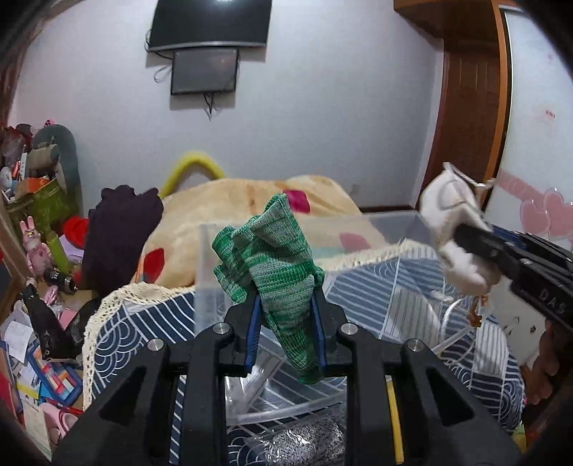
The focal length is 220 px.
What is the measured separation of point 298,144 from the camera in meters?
1.494

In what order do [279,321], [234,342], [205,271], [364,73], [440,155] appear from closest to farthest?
[234,342] → [279,321] → [205,271] → [364,73] → [440,155]

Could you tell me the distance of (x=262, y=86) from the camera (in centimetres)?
118.8

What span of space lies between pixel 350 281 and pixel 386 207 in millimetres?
2128

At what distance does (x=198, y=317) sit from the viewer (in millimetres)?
124

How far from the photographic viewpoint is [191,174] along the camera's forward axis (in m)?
1.345

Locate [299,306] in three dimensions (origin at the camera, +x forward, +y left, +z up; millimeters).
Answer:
(104, -6, -36)

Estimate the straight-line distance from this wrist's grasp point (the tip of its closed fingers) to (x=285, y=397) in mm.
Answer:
105

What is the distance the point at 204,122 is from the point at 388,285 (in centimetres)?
138.3

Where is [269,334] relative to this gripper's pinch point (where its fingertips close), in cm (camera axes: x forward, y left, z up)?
(5.8, 1.6, -6.0)

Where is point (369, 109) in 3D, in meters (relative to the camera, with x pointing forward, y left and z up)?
(1.486, -0.662, 0.977)

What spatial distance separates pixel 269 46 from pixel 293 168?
3.015ft

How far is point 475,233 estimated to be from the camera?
4.60 inches

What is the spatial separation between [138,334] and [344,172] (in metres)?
1.798

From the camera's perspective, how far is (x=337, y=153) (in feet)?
5.333

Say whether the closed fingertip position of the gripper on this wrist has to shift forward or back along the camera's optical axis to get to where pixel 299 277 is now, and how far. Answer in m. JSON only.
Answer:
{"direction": "back", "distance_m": 0.026}

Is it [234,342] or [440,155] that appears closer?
[234,342]

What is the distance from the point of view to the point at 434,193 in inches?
6.07

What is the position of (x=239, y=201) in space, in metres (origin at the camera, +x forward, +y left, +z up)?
(0.656, 0.145, 0.092)

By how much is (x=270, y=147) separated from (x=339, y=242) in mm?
1349

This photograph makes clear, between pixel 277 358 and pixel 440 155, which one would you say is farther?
pixel 440 155

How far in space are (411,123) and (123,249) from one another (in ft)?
7.476

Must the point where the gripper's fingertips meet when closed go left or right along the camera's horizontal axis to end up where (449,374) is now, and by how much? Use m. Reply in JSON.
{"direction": "right", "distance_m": 0.053}

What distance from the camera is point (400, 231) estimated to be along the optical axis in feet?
0.849

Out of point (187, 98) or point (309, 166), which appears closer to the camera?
point (187, 98)

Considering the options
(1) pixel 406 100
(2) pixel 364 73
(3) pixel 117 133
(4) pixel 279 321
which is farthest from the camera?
(1) pixel 406 100

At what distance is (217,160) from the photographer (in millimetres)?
1369
